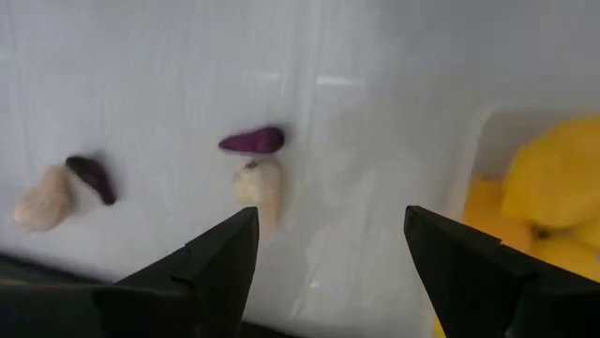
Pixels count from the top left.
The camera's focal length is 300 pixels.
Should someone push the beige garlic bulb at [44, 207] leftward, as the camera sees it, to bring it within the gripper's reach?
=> no
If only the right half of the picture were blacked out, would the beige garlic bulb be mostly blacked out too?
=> no
